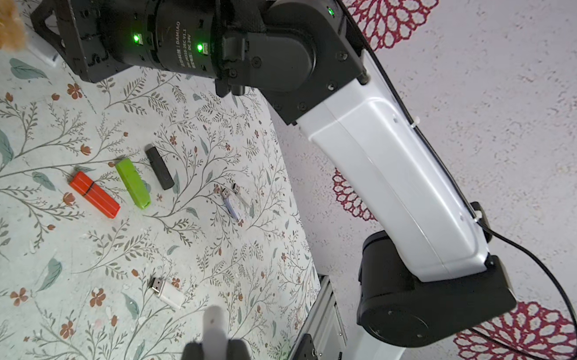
* **the surface at <113, 21> z distance from camera:** 21cm
* **3D dist the surface at <113, 21> to the surface at <552, 244>:** 82cm
* **measured depth of the surface at <552, 244>:** 69cm
* **the surface at <429, 41> depth estimate:** 68cm
* **line length the surface at <149, 216> to the surface at <508, 301>:** 33cm
